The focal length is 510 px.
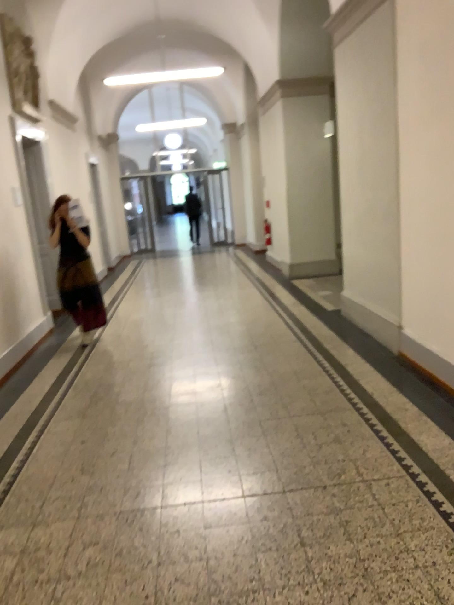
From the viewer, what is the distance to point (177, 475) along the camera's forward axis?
274cm

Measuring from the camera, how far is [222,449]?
298 centimetres

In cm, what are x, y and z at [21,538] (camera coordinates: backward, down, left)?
(-233, 109, 95)

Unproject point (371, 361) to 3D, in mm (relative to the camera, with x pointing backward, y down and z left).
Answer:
(-4137, 494, -1163)

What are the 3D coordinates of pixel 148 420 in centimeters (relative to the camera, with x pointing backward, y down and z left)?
(-347, 82, 54)

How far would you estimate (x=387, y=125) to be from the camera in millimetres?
4020

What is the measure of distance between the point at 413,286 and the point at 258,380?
4.57ft

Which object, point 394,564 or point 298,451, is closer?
point 394,564

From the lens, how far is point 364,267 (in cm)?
486

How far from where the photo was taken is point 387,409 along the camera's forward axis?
3312 mm

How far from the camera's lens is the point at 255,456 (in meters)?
2.87

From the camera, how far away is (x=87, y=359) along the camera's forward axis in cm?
499

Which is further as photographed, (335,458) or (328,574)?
(335,458)

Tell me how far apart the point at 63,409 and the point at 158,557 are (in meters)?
1.95

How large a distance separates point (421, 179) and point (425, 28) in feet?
3.23

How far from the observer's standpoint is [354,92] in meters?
4.53

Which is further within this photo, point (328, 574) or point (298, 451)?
point (298, 451)

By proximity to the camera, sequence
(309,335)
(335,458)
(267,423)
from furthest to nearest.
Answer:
(309,335) > (267,423) > (335,458)

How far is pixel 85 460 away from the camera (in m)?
2.99

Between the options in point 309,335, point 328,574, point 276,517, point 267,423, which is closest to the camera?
point 328,574

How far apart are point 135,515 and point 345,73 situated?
4.07 m

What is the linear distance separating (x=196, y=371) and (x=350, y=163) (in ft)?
8.09

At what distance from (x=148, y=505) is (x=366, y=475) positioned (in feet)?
3.60
